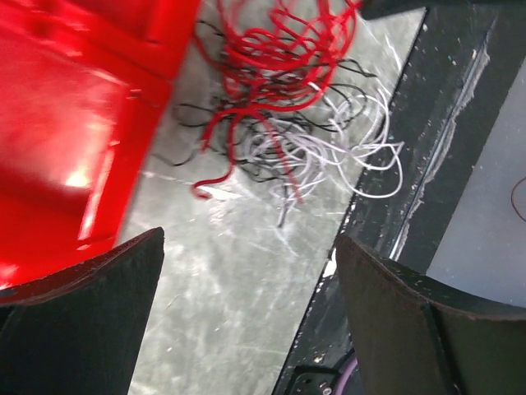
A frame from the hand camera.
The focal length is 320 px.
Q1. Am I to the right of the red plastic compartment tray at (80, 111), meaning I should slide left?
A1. yes

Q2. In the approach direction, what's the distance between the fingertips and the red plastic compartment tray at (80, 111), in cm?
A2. 9.4

